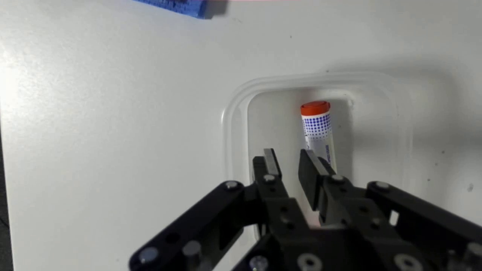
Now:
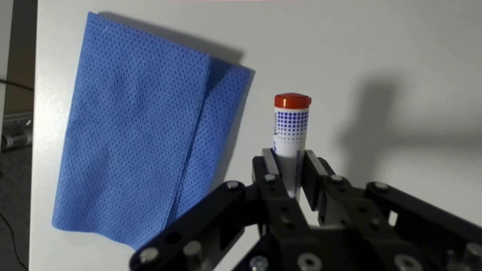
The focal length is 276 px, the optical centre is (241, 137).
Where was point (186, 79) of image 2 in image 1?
out of view
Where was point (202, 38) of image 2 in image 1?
out of view
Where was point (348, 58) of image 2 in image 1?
out of view
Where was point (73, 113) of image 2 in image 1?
out of view
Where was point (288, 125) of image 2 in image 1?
moved
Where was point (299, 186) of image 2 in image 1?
on the gripper
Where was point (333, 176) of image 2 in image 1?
on the gripper
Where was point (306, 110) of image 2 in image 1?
moved
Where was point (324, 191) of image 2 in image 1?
on the gripper
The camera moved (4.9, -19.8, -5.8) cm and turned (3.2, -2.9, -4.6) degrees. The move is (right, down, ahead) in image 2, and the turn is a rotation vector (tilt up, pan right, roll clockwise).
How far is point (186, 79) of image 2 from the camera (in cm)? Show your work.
Match in image 1: out of view, so can't triangulate
Estimated depth ≈ 20.2 cm
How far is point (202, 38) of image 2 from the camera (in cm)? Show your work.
Match in image 1: out of view, so can't triangulate
Estimated depth ≈ 21.0 cm
